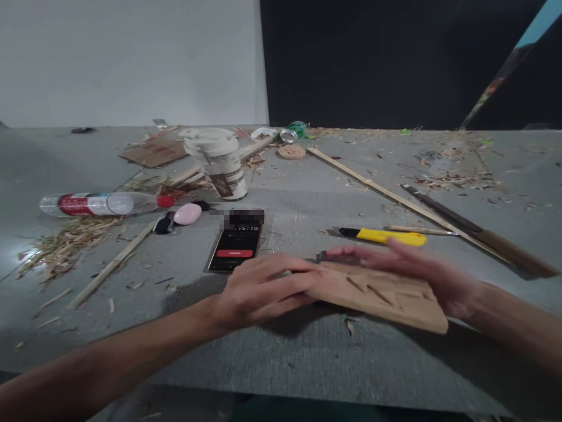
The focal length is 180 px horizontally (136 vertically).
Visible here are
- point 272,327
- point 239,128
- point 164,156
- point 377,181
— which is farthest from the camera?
point 239,128

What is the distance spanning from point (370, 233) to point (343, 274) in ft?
0.55

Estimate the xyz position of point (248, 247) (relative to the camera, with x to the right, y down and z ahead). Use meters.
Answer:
(-0.057, 0.086, 0.333)

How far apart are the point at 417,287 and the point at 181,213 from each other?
0.41 metres

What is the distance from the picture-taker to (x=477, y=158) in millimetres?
528

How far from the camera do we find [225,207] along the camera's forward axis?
0.42 meters

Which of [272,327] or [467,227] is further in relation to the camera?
[467,227]

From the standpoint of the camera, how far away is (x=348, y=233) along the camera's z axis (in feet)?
1.15

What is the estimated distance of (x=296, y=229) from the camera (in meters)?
0.37

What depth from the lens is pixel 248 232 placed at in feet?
1.18

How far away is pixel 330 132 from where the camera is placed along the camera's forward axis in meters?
0.70

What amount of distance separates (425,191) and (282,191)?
35.1cm

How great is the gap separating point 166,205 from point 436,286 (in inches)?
18.69

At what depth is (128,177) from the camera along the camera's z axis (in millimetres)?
527

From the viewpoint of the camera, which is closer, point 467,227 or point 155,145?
point 467,227

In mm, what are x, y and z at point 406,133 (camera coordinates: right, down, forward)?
(478, -393, 676)

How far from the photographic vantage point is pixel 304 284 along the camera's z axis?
0.554 feet

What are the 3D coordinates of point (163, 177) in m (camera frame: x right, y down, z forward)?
(-0.319, -0.121, 0.521)

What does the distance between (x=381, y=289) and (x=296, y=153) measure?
0.52m

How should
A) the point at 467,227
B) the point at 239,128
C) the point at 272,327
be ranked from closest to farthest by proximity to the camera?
the point at 272,327 → the point at 467,227 → the point at 239,128

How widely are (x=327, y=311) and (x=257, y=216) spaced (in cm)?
25.0

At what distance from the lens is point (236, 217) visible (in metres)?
0.40

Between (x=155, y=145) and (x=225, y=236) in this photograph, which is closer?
(x=225, y=236)
